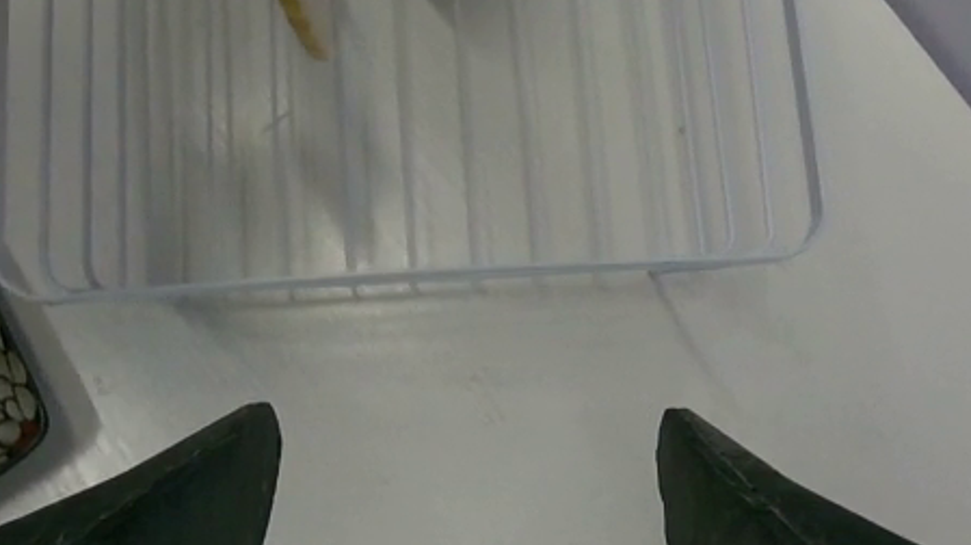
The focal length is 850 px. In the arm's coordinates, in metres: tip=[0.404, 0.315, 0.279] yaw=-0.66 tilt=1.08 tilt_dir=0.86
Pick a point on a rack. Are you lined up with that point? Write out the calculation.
Rack: pixel (556, 89)
Going straight down, the gripper lands at: (434, 463)
Error right in the picture ≈ 0.059 m
Error up in the picture ≈ 0.191 m
Picture right, in the arm's axes = (cos(yaw), sin(yaw)) = (cos(-0.66), sin(-0.66)) = (0.790, -0.613)
Picture up, in the arm's axes = (-sin(yaw), cos(yaw)) = (0.613, 0.790)
Move = error right * picture right + error up * picture up = 0.059 * (0.790, -0.613) + 0.191 * (0.613, 0.790) = (0.164, 0.115) m
Goal = tip + move = (0.404, 0.315) + (0.164, 0.115) = (0.568, 0.430) m
Distance to move = sqrt(0.164^2 + 0.115^2) = 0.200 m
Lined up (within 0.02 m)? 0.200 >= 0.02, so no
